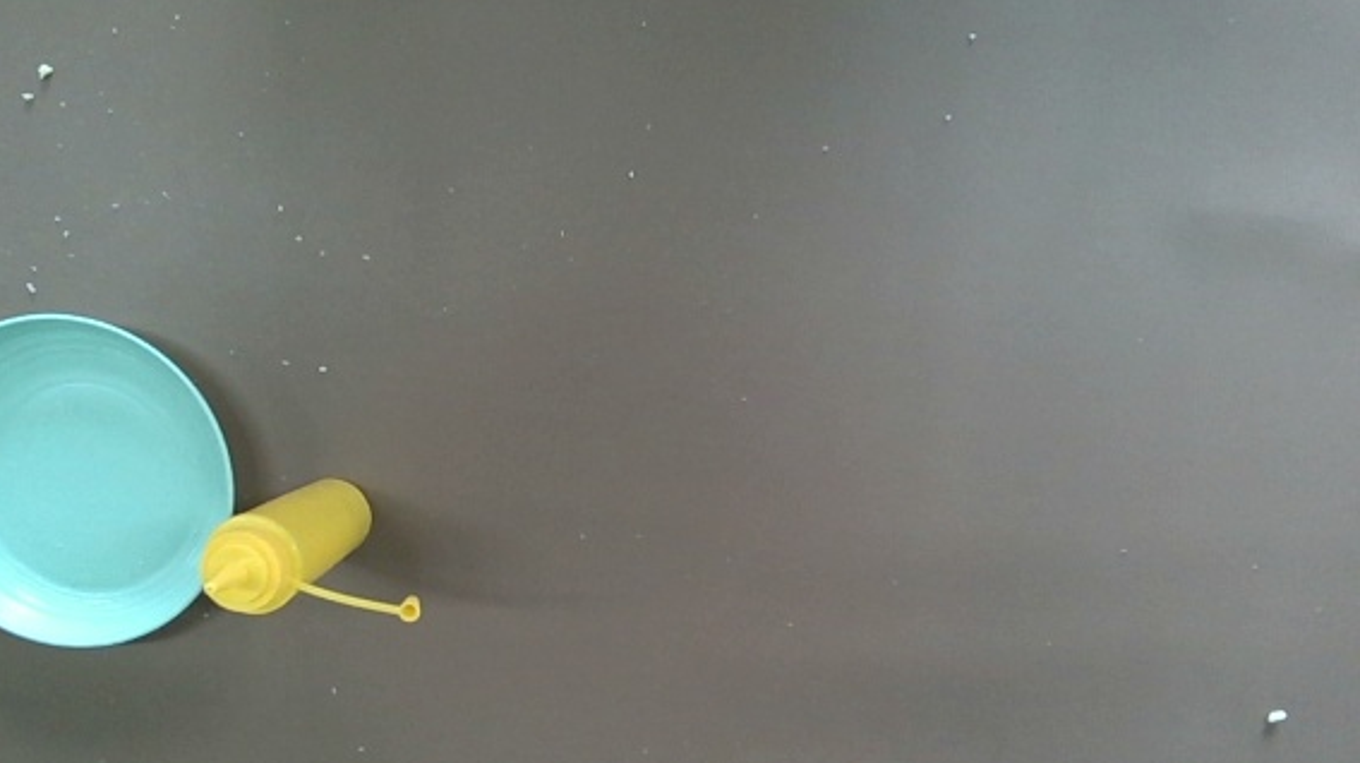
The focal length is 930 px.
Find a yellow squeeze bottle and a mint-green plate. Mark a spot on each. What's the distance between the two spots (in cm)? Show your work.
Yellow squeeze bottle: pixel (265, 557), depth ≈ 42.0 cm
Mint-green plate: pixel (68, 485), depth ≈ 56.2 cm
Offset in the image plane ≈ 17.5 cm
Depth offset = 56.2 − 42.0 = 14.2 cm
Distance = √(offset in the image plane² + depth offset²) = √(17.5² + 14.2²) = 22.5 cm
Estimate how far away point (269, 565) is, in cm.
42.2
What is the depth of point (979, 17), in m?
0.526
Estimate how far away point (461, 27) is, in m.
0.526
